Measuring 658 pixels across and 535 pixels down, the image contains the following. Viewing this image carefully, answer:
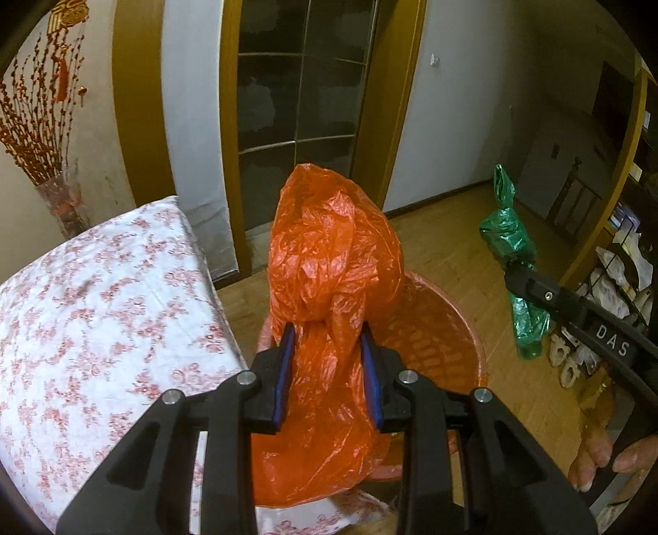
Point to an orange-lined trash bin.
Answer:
(444,329)

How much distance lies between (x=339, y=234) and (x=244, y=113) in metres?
1.218

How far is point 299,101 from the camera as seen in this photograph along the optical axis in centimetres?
112.9

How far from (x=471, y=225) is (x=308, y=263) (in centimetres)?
235.1

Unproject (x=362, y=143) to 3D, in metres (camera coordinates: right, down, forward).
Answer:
(0.230, -0.823, 1.496)

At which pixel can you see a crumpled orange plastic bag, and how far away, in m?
[329, 247], 0.114 m

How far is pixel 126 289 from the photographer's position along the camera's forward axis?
269mm

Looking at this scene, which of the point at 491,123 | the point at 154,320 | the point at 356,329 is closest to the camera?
the point at 356,329

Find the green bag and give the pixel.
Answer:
[510, 239]

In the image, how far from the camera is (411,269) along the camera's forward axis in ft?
4.860

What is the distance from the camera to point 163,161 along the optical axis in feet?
2.200

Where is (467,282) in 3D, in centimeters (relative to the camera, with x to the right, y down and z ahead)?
(91.2, 8.3, 146.3)

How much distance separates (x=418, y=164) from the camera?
167.4cm

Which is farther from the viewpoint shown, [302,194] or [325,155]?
[325,155]

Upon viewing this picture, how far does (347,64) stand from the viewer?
1105 millimetres

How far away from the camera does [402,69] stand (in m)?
1.022

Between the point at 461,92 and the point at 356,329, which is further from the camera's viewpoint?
the point at 461,92

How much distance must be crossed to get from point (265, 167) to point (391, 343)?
119.0 cm

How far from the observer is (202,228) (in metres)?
0.963

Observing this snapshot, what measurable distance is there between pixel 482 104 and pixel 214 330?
2675 millimetres
